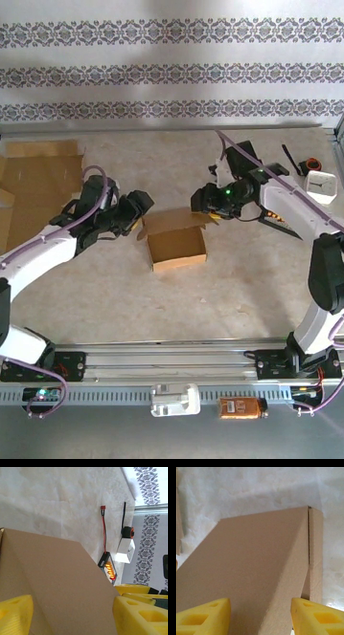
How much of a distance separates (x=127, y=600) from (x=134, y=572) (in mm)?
685

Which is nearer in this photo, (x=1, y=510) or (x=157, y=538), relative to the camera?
(x=1, y=510)

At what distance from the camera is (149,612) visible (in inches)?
2.89

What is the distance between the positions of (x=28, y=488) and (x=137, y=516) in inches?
27.56

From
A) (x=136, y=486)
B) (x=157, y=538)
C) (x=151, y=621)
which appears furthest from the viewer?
(x=157, y=538)

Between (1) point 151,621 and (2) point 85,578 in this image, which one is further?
(2) point 85,578

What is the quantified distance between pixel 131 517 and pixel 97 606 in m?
0.622

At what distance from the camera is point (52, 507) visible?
0.257 m

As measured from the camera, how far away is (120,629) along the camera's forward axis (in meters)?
0.082

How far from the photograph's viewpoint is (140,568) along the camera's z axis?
71.5 cm

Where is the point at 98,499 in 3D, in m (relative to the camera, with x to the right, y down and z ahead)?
(0.041, -0.149, 0.401)

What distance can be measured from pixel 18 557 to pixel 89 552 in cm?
27.7

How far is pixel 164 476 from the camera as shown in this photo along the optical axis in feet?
1.796

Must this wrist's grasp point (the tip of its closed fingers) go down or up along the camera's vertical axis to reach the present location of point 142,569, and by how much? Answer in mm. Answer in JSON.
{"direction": "down", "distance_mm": 57}

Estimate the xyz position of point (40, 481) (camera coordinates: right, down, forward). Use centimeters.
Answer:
(-7.4, -12.0, 23.0)

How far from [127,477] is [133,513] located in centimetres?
18.8

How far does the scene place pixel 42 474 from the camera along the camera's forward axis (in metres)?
0.232

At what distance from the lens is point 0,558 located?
14.0 cm

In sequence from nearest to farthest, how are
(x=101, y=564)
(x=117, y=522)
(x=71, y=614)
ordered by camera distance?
(x=71, y=614), (x=101, y=564), (x=117, y=522)

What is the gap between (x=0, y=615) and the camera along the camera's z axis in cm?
6.8

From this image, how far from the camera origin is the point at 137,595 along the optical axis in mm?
181

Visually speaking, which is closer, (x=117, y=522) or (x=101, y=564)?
(x=101, y=564)

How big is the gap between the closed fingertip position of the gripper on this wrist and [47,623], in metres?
0.028

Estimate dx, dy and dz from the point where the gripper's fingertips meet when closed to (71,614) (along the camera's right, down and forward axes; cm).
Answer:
(-0.3, 2.0, 2.6)

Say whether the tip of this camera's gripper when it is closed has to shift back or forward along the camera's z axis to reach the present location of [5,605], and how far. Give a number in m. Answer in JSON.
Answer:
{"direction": "back", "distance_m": 0.023}

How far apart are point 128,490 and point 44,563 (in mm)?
589

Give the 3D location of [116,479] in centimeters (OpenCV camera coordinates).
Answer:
(11.2, -24.9, 49.0)
